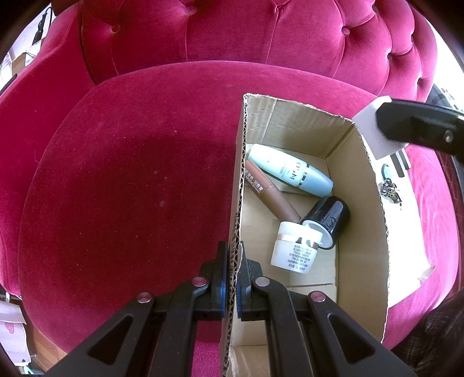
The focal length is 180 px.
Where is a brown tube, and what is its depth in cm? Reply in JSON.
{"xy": [263, 187], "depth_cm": 15.6}
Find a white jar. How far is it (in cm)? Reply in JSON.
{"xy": [297, 242], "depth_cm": 12.4}
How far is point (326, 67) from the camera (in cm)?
30.3
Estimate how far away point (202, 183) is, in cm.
17.7
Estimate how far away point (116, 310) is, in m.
0.12
